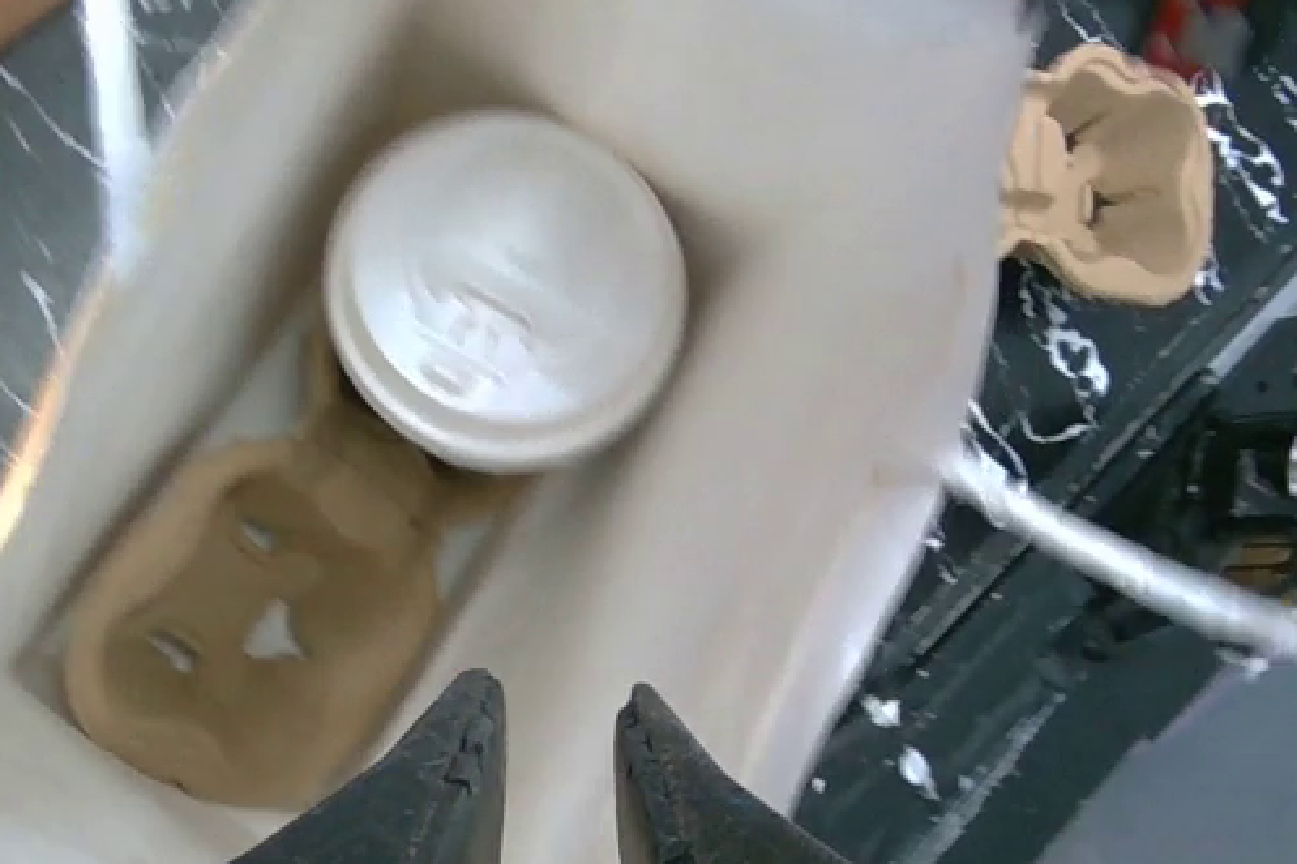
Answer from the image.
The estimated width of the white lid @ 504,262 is nine centimetres.
